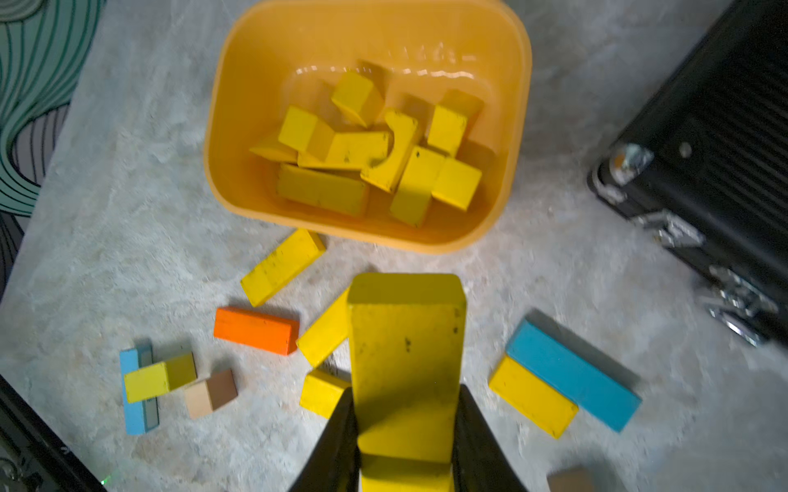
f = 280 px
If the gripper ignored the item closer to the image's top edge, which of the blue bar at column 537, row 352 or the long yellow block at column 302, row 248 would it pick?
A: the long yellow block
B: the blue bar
B
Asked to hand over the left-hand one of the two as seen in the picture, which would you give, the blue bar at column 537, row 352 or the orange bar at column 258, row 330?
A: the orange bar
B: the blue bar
A
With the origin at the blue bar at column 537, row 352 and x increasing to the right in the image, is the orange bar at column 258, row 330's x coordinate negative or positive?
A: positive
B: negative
B
